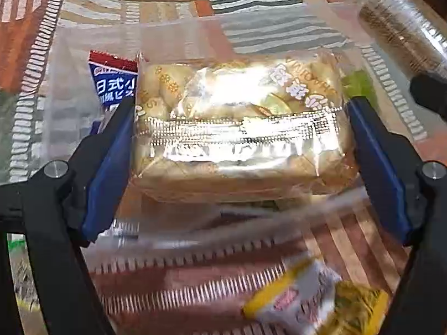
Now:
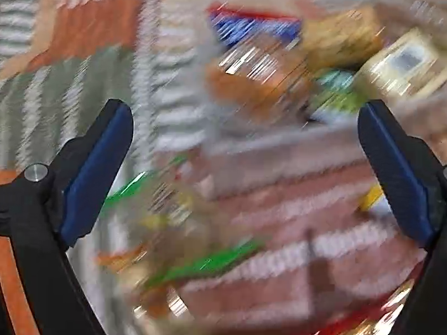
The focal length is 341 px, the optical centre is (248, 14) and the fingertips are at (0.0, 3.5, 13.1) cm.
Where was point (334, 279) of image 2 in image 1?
out of view
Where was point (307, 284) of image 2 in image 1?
out of view
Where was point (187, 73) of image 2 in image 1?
[67, 124]
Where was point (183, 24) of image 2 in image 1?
[74, 61]
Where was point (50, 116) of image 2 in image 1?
out of view
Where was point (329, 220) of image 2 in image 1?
[208, 320]
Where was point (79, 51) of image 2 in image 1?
out of view
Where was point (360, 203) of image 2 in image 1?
[245, 303]
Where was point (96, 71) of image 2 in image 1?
out of view
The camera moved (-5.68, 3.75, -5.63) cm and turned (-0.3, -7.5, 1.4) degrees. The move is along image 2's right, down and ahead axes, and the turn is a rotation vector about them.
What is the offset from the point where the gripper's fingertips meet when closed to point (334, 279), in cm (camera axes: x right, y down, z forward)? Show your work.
In image 1: out of view, so can't triangulate
Depth ≈ 16.9 cm
Right of the camera ≈ 5.7 cm
Down from the camera ≈ 17.6 cm
From the fingertips = (right, down, depth) − fingertips = (5.7, 17.6, 16.9) − (0.0, 3.5, 13.1) = (5.7, 14.1, 3.8) cm
Would the fingertips close on that exact spot? no
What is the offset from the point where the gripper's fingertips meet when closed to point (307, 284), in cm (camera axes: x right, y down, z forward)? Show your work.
In image 1: out of view, so can't triangulate
Depth ≈ 16.9 cm
Right of the camera ≈ 3.9 cm
Down from the camera ≈ 17.8 cm
From the fingertips = (right, down, depth) − fingertips = (3.9, 17.8, 16.9) − (0.0, 3.5, 13.1) = (3.9, 14.3, 3.8) cm
Would the fingertips close on that exact spot? no
